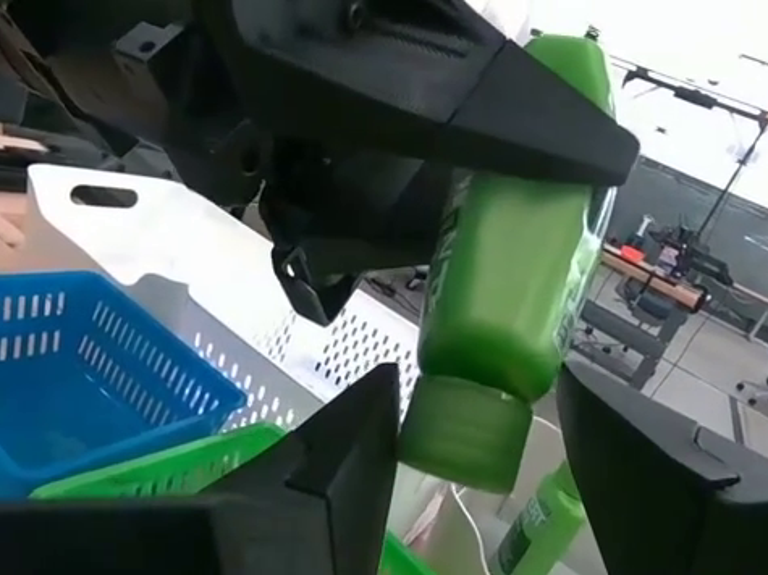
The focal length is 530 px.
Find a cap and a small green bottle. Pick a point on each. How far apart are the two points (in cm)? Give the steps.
Cap: pixel (468, 420), depth ≈ 9.4 cm
Small green bottle: pixel (550, 519), depth ≈ 28.2 cm
Difference in the image plane ≈ 11.5 cm
Depth difference = 28.2 − 9.4 = 18.8 cm
Straight-line distance = √(difference in the image plane² + depth difference²) = √(11.5² + 18.8²) = 22.0 cm
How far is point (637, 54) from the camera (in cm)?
376.9
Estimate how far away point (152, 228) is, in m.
0.48
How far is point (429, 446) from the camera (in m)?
0.09
